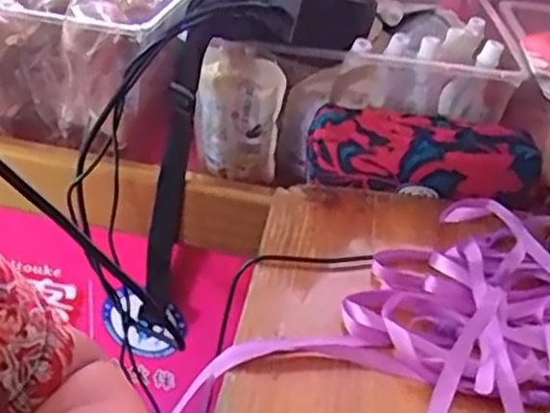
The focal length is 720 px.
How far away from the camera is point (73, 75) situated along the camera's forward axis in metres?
0.656

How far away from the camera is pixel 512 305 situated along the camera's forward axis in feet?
1.533

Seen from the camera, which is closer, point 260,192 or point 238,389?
point 238,389

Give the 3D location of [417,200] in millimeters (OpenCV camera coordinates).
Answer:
(116, -5, 590)

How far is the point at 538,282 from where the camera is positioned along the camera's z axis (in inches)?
19.33

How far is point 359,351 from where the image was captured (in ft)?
1.395

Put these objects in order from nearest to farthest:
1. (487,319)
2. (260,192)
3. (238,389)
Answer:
1. (238,389)
2. (487,319)
3. (260,192)

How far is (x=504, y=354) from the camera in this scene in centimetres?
41.1

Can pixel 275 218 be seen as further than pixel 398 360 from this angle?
Yes

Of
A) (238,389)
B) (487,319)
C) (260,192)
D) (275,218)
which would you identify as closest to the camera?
(238,389)

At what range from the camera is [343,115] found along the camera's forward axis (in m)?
0.582

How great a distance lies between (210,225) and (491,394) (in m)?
0.330

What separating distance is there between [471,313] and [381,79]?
26.2 cm

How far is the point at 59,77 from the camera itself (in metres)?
0.676

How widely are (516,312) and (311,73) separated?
0.973 ft

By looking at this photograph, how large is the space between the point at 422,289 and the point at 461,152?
0.156 meters

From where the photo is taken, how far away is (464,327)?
1.448ft

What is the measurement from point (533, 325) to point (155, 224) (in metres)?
0.347

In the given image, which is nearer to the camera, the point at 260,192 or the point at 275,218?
the point at 275,218

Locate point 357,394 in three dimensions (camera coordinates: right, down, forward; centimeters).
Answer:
(4.6, 10.5, 40.4)

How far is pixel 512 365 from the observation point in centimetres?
40.6

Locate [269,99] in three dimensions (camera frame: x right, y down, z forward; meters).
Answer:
(-0.005, -0.094, 0.635)

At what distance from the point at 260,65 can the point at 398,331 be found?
286 millimetres
